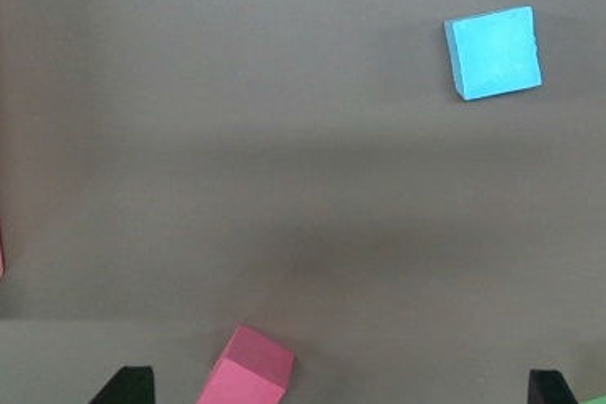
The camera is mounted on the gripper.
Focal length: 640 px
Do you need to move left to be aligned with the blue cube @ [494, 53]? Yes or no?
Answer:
no
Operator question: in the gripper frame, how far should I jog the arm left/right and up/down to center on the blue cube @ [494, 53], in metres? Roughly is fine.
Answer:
0.09 m to the right / 0.10 m up
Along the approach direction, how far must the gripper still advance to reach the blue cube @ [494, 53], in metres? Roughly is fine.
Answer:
0.32 m
